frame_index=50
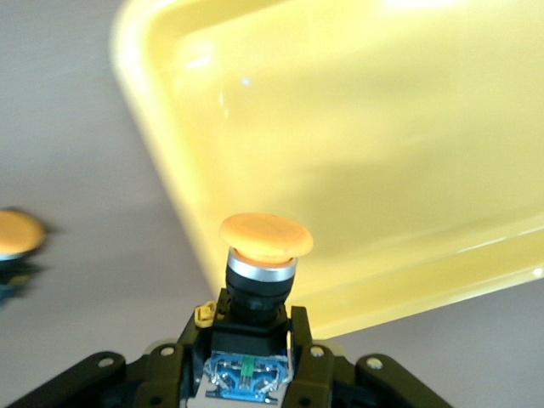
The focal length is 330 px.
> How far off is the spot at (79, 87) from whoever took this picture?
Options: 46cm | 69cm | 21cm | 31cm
21cm
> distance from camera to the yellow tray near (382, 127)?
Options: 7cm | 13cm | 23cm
23cm
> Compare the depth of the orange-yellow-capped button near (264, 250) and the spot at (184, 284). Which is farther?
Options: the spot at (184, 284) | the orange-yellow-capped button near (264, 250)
the spot at (184, 284)
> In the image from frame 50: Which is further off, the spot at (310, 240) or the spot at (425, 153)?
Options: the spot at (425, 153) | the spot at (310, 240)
the spot at (425, 153)
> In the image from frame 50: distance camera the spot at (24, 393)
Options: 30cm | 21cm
30cm
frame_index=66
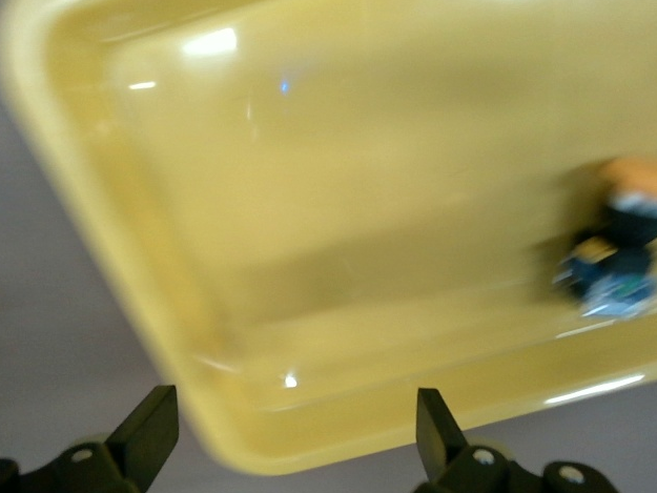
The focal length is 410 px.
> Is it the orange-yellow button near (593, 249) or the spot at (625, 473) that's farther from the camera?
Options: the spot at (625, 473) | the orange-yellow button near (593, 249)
the spot at (625, 473)
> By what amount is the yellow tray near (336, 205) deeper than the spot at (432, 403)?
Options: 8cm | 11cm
8cm
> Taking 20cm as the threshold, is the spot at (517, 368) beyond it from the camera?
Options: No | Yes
Yes
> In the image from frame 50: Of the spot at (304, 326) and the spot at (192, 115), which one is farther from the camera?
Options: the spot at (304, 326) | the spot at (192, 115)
the spot at (192, 115)
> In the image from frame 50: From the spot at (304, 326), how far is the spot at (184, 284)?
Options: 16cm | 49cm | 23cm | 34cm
16cm
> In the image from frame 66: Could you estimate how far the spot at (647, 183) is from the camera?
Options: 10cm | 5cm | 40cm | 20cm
20cm
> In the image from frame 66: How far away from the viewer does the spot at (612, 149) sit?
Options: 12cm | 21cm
21cm
